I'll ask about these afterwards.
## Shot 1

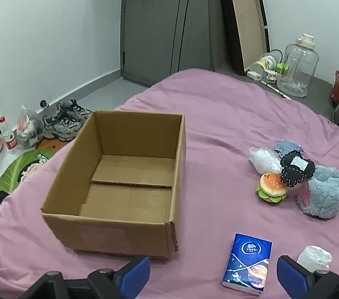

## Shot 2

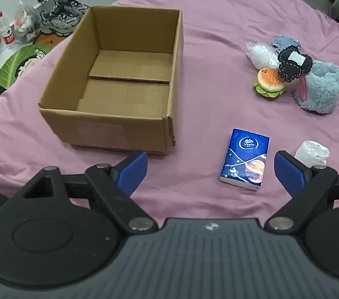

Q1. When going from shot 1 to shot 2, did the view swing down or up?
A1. down

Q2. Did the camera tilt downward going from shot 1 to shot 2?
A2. yes

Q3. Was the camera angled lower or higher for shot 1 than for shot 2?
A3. higher

